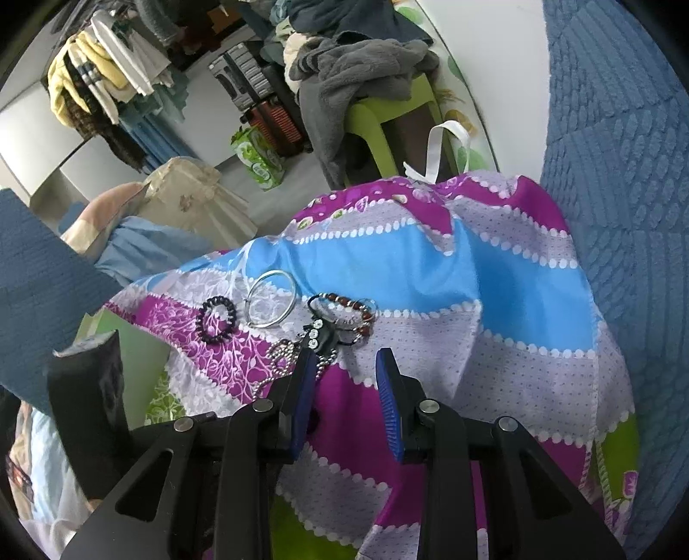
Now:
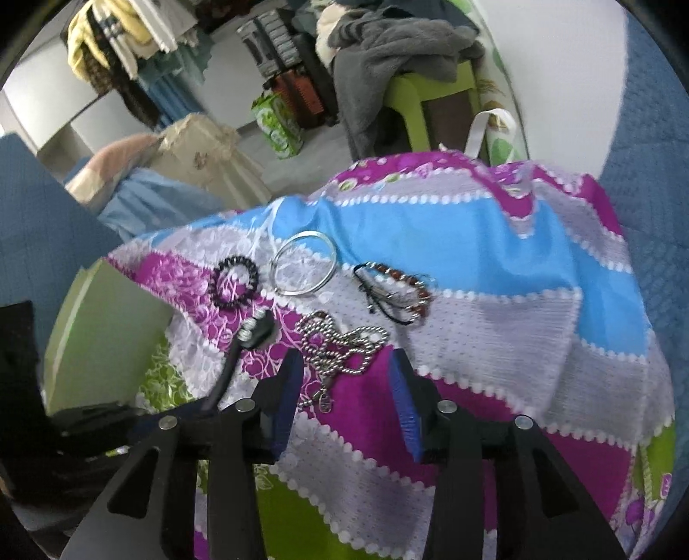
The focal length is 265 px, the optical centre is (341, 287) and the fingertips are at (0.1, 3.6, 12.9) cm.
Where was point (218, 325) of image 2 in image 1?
[207, 357]
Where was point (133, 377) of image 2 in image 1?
[140, 407]
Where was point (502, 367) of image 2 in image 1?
[426, 377]
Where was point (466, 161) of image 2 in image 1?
[405, 186]
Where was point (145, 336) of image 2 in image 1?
[148, 371]
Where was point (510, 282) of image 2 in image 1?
[424, 301]
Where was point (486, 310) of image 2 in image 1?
[417, 326]
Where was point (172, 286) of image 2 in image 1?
[167, 326]
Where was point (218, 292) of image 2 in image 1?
[205, 329]
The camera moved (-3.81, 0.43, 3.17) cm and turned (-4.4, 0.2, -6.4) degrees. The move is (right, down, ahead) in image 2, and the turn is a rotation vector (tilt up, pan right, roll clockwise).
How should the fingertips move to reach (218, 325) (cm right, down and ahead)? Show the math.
In image 1: (207, 357)
Lens distortion: too large to triangulate
Depth ≈ 21.1 cm
Right of the camera ≈ -10.6 cm
Down from the camera ≈ 3.3 cm
From the fingertips = (right, down, depth) - fingertips = (-10.6, 3.3, 21.1) - (0.1, 3.6, 12.9) = (-10.7, -0.3, 8.2) cm
Between the fingers? no
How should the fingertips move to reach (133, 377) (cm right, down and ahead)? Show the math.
In image 1: (140, 407)
Lens distortion: too large to triangulate
Depth ≈ 20.2 cm
Right of the camera ≈ -21.9 cm
Down from the camera ≈ 9.4 cm
From the fingertips = (right, down, depth) - fingertips = (-21.9, 9.4, 20.2) - (0.1, 3.6, 12.9) = (-22.0, 5.8, 7.3) cm
Between the fingers? no
